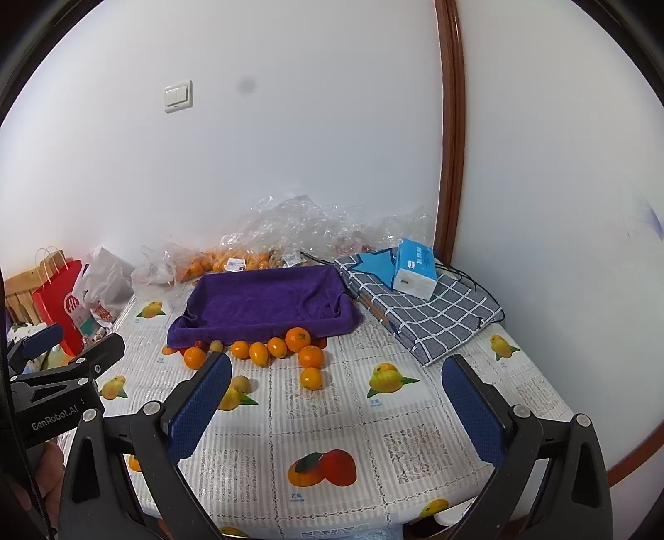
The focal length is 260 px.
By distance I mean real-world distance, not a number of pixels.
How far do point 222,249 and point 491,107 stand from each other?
84.5 cm

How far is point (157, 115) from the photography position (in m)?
0.476

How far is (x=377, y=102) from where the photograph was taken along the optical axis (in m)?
0.588

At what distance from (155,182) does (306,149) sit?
0.468 m

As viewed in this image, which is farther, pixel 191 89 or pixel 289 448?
pixel 191 89

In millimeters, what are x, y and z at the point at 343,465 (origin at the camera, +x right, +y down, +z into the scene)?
(8, 223, 253)

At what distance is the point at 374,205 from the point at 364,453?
0.658 metres

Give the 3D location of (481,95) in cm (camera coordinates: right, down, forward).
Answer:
(39.8, -51.7, 47.8)

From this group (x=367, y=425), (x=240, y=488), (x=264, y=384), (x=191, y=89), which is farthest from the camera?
(x=191, y=89)

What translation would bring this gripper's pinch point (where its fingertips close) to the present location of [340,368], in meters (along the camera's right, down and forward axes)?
(0.004, 0.102, 0.267)

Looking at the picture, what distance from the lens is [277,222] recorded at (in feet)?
2.278

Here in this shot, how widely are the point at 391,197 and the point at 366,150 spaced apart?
0.539 ft

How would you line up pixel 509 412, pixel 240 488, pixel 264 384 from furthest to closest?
pixel 264 384 > pixel 240 488 > pixel 509 412

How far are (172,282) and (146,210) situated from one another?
0.274 metres

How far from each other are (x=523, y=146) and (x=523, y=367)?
0.480m

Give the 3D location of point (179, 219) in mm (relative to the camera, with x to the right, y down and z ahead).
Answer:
(-476, -189, 651)

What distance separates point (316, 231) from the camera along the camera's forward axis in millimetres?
704

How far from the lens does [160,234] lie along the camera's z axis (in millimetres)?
658

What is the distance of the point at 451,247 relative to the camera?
0.800 m

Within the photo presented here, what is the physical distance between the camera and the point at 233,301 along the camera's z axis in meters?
0.539

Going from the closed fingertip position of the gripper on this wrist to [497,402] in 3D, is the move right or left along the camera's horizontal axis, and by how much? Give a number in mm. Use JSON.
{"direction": "right", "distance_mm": 56}

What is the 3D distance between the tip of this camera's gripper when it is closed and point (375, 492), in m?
0.230

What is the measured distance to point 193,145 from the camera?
55.5cm

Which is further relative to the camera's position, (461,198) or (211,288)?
(461,198)

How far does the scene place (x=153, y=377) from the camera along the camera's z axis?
13.49 inches

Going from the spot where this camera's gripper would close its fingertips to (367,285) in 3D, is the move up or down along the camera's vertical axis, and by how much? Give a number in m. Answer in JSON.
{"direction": "up", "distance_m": 0.030}

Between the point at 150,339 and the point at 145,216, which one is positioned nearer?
the point at 150,339
